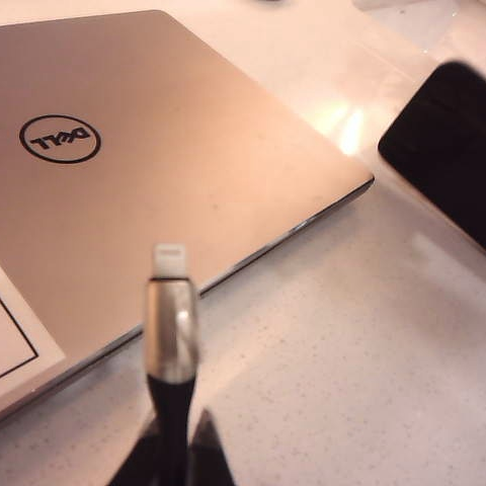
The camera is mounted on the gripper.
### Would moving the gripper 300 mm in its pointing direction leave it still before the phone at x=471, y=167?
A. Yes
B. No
B. No

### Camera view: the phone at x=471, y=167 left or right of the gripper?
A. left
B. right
B. right

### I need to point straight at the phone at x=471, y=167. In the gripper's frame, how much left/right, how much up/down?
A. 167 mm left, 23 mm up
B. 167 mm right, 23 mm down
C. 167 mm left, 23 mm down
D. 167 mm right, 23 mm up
B. 167 mm right, 23 mm down

